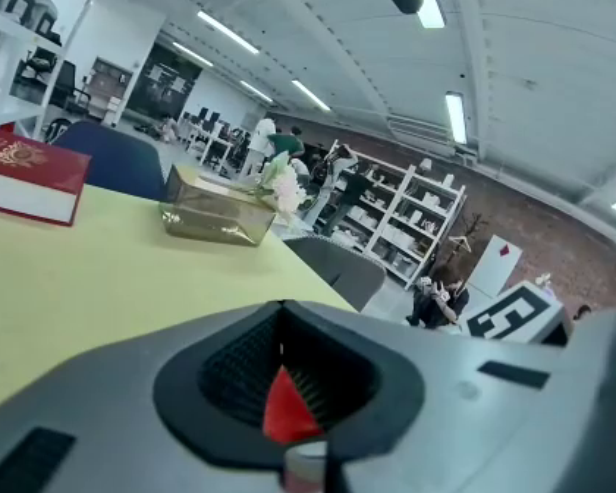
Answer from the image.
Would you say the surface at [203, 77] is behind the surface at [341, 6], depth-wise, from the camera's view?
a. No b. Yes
b
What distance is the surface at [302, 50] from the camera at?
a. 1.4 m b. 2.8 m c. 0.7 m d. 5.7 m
b
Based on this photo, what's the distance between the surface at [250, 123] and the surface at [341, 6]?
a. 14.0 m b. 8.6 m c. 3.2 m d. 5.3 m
c
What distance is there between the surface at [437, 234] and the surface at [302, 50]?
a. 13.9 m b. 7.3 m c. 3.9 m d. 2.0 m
c
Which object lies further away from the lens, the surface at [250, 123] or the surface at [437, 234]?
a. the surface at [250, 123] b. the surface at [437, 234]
a
